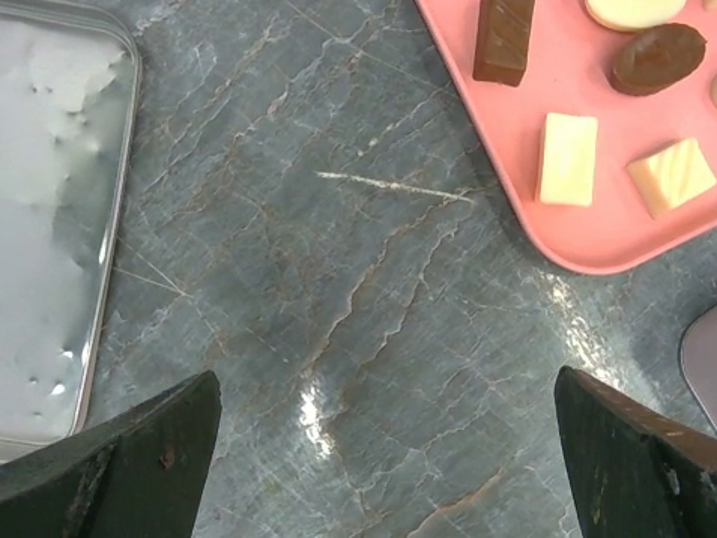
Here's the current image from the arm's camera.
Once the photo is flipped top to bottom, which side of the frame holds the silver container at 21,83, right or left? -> left
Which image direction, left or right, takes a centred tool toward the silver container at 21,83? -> left
